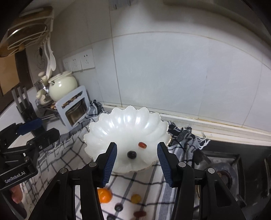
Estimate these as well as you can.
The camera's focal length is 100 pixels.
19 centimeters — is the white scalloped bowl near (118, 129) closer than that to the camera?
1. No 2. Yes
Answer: 1. No
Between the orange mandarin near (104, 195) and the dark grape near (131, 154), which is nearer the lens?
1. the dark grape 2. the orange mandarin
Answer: 2. the orange mandarin
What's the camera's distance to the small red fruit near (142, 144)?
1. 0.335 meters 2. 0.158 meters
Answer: 1. 0.335 meters
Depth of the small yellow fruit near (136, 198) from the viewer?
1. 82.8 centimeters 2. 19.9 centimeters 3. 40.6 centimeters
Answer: 2. 19.9 centimeters
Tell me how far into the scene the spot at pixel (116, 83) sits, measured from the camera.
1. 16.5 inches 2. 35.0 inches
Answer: 1. 16.5 inches
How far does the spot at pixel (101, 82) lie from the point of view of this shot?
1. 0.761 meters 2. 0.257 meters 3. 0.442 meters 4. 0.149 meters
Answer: 3. 0.442 meters
